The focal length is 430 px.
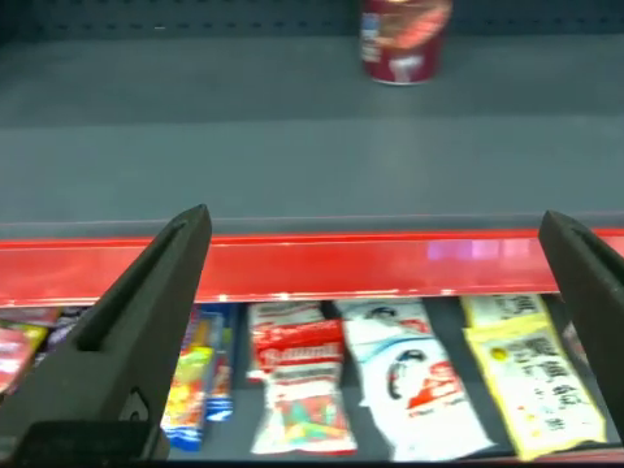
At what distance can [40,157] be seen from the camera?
275 mm

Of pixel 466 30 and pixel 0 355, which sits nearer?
pixel 466 30

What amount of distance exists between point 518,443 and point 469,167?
0.360 metres

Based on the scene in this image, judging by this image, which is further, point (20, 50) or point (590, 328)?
point (20, 50)

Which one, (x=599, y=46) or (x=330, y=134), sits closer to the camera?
(x=330, y=134)

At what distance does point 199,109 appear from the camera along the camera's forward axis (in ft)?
1.009

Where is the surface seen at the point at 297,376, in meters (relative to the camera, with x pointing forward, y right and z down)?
(0.500, -0.015, 0.166)

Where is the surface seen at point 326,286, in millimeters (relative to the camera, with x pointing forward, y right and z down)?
(220, 9, 27)

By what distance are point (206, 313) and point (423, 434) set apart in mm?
302

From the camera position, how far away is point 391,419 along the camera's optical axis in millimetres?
463

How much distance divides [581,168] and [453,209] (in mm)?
91

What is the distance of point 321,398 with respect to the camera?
484mm

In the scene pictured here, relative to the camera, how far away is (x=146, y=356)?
0.087m

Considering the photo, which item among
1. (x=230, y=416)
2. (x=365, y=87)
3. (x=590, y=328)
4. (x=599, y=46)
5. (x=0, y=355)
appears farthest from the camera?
(x=0, y=355)

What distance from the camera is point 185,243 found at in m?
0.112

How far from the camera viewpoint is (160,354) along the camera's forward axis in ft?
0.311

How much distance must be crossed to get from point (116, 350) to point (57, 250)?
0.550 feet

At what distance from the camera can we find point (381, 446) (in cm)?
46.1

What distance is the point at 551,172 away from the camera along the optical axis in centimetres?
23.6

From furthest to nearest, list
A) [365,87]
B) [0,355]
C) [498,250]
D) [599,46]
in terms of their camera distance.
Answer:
[0,355] > [599,46] > [365,87] > [498,250]

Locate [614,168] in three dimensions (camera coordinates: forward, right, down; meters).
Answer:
(0.237, 0.177, -0.038)

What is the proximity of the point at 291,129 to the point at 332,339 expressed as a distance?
0.315 metres

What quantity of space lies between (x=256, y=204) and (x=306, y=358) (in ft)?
1.083
